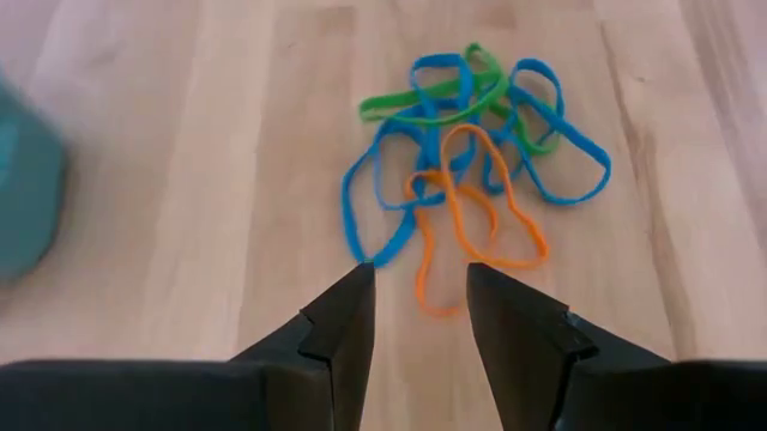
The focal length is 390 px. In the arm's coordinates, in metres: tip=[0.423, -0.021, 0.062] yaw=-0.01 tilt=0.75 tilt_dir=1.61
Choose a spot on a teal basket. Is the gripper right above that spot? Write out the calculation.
Teal basket: at (24, 196)
Where the gripper would land: (417, 321)
Gap right in the picture ≈ -0.172 m
Gap up in the picture ≈ 0.049 m
Picture right, in the arm's axes = (cos(yaw), sin(yaw)) = (cos(-0.01), sin(-0.01)) = (1.000, -0.010)
Picture up, in the arm's axes = (-sin(yaw), cos(yaw)) = (0.010, 1.000)
Move = gap right × picture right + gap up × picture up = -0.172 × (1.000, -0.010) + 0.049 × (0.010, 1.000) = (-0.172, 0.051) m
New position = tip + move = (0.423, -0.021) + (-0.172, 0.051) = (0.251, 0.030) m
Distance to move = √((-0.172)² + 0.051²) = 0.179 m
Lined up (within 0.02 m)? 0.179 ≥ 0.02, so no
